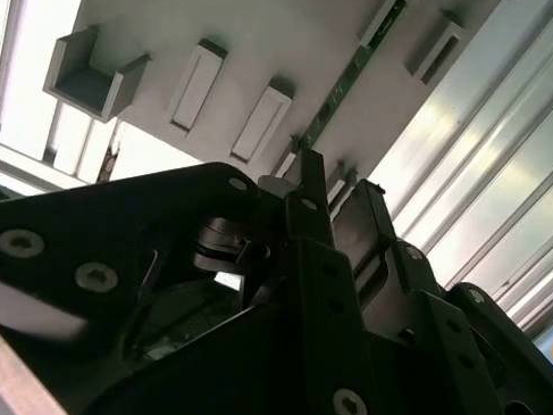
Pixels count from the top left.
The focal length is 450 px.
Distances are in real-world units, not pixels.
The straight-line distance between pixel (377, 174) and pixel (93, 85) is 7.5in.
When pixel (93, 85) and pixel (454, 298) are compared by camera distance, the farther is pixel (93, 85).
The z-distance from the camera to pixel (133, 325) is 3.0in.
